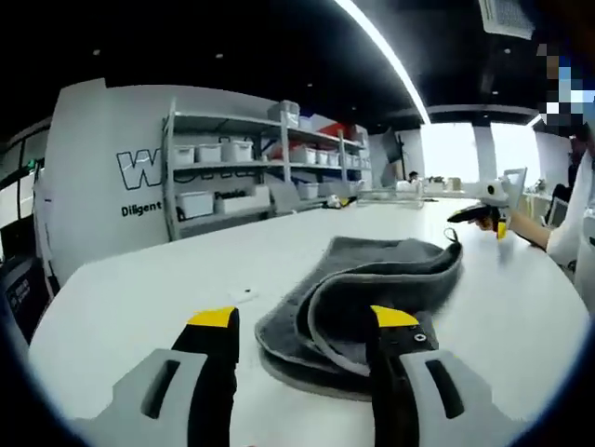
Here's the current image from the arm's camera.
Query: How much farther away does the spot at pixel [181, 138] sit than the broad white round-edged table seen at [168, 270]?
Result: about 1.61 metres
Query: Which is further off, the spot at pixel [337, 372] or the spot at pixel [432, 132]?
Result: the spot at pixel [432, 132]
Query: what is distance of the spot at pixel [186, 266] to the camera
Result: about 0.42 metres
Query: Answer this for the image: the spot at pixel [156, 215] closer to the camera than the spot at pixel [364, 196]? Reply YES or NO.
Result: NO
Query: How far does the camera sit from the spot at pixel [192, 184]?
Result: about 2.21 metres
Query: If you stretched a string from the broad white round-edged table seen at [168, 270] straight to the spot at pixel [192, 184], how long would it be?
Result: about 2.18 metres
